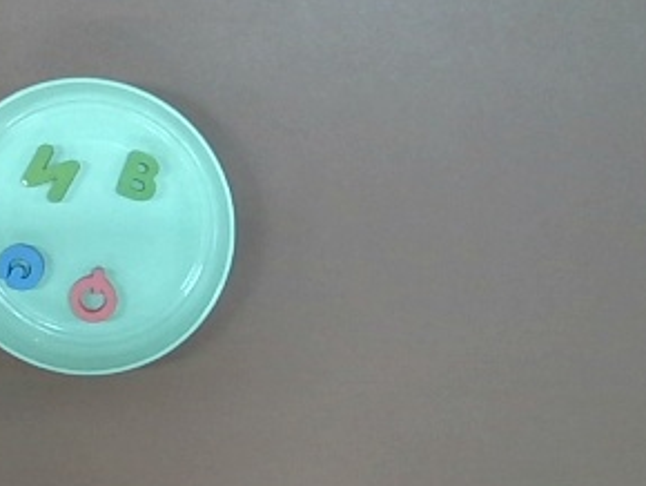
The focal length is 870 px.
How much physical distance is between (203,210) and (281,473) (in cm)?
20.1

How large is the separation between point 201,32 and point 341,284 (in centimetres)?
19.5

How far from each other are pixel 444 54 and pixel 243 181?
15.5 centimetres

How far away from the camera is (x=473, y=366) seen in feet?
2.056

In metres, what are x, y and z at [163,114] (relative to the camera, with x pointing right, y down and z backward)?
(-0.104, -0.083, -0.554)

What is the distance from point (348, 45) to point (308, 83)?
3.5cm

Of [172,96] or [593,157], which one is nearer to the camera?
[172,96]

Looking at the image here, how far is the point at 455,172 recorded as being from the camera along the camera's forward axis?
1.976 ft

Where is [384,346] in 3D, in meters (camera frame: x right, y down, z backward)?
(0.041, 0.073, -0.616)

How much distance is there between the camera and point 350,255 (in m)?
0.603

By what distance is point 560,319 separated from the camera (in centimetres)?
62.8

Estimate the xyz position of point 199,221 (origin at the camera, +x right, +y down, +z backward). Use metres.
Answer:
(-0.085, -0.014, -0.579)

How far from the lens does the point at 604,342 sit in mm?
635

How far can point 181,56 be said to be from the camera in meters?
0.567

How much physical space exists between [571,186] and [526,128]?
0.050 metres

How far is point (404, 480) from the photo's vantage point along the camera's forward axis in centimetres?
63.5

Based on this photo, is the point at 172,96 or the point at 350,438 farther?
the point at 350,438

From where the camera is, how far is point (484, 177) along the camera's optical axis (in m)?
0.605

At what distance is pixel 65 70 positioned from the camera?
1.832 feet

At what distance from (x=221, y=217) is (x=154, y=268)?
0.061 meters
